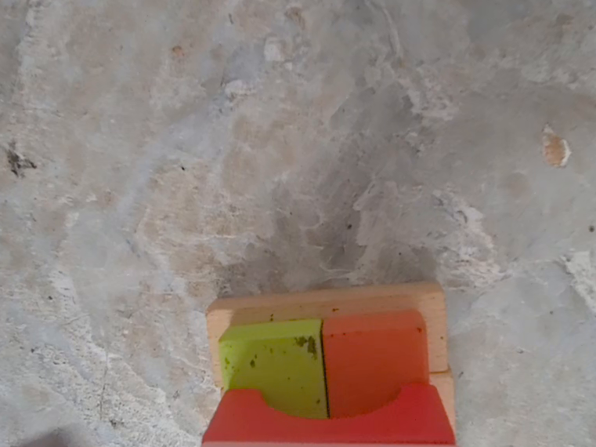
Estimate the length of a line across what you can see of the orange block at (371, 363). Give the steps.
Physical size ≈ 3.0 cm
Opposite edges: (324, 368), (427, 358)
Size in pixels = √((427 - 324)² + (368 - 358)²) = 103 px
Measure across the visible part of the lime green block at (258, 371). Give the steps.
Physical size ≈ 2.9 cm
Opposite edges: (223, 374), (323, 368)
Size in pixels = √((323 - 223)² + (374 - 368)²) = 100 px
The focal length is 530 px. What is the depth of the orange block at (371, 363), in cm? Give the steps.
Depth = focal length · physical size / size in pixels = 530 · 3.0 / 103 = 15.4 cm
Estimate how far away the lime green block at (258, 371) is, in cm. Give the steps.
Depth = focal length · physical size / size in pixels = 530 · 2.9 / 100 = 15.4 cm
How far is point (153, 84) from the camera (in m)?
0.17
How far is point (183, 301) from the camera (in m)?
0.18
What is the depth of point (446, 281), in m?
0.18
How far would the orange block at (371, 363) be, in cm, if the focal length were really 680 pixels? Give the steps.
Depth = focal length · physical size / size in pixels = 680 · 3.0 / 103 = 19.8 cm
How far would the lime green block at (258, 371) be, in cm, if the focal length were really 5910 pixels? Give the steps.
Depth = focal length · physical size / size in pixels = 5910 · 2.9 / 100 = 171.4 cm
